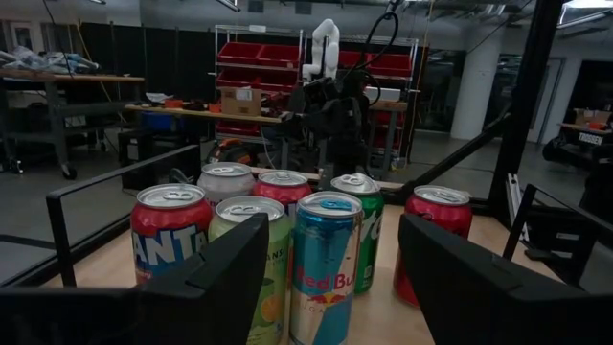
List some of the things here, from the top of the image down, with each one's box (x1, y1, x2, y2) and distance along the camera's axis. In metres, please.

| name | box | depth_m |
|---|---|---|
| red storage bin | [217, 42, 262, 65] | 3.959 |
| red storage bin | [258, 45, 299, 68] | 3.864 |
| red storage bin | [367, 54, 411, 77] | 3.605 |
| red storage bin | [216, 69, 259, 88] | 3.909 |
| wooden workbench | [0, 69, 145, 82] | 2.799 |
| red storage bin | [260, 71, 297, 92] | 3.849 |
| cardboard box | [219, 87, 261, 116] | 2.809 |
| red storage bin | [375, 111, 405, 126] | 3.361 |
| silver soda can | [197, 162, 255, 207] | 0.327 |
| red soda can | [253, 171, 312, 288] | 0.316 |
| dark green soda can | [331, 172, 384, 294] | 0.320 |
| red soda can | [130, 184, 213, 284] | 0.243 |
| red soda can | [394, 185, 472, 307] | 0.295 |
| blue Red Bull can | [289, 192, 363, 345] | 0.225 |
| light green can | [208, 196, 291, 345] | 0.251 |
| wooden workbench | [75, 206, 559, 345] | 0.313 |

